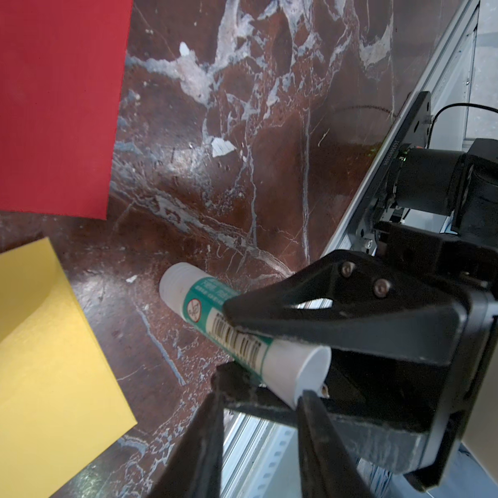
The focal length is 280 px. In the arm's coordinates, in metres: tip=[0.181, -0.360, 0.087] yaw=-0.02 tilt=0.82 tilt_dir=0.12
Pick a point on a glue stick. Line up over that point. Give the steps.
Glue stick: pixel (198, 302)
Going straight down, the gripper lands at: (255, 400)
Gap right in the image ≈ 0.008 m (measured in the arm's xy plane; from this camera angle, the point appears left of the landing spot)
Gap up in the image ≈ 0.015 m
Image right, in the arm's axes = (cos(yaw), sin(yaw)) = (cos(-0.02), sin(-0.02)) = (1.000, -0.020)
Image up, in the arm's axes = (-sin(yaw), cos(yaw)) = (0.020, 1.000)
Move = gap right · image right + gap up · image up = 0.008 · (1.000, -0.020) + 0.015 · (0.020, 1.000) = (0.008, 0.015) m
New position = tip + move = (0.181, -0.360) + (0.008, 0.015) = (0.189, -0.345) m
Distance to move = √(0.008² + 0.015²) = 0.017 m
Lined up already (within 0.02 m)? 0.017 < 0.02, so yes
